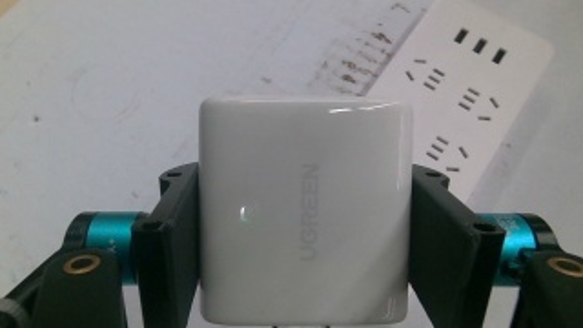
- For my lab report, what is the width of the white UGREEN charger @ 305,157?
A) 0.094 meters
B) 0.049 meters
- B
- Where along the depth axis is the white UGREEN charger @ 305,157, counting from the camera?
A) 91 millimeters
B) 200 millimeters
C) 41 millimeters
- A
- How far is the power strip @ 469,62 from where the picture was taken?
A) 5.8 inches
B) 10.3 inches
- B
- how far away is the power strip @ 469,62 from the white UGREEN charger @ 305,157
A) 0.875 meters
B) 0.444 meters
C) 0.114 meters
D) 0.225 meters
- D
